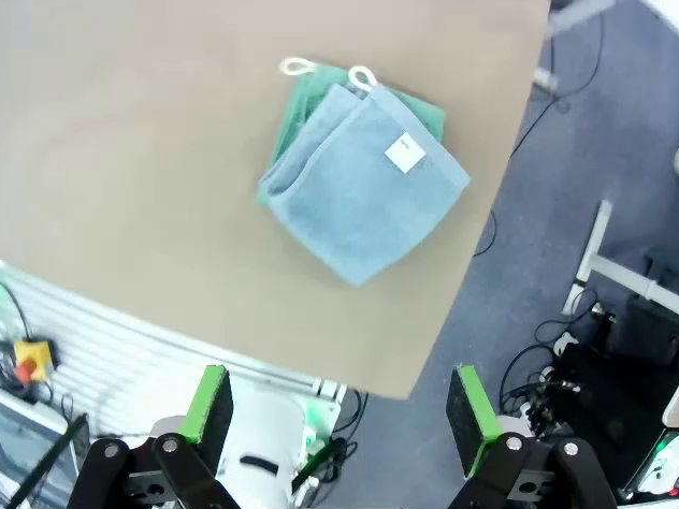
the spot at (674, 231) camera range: 137.0 cm
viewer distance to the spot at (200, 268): 47.0 cm
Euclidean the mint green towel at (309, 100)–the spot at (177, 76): 17.0 cm
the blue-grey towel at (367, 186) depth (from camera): 41.8 cm
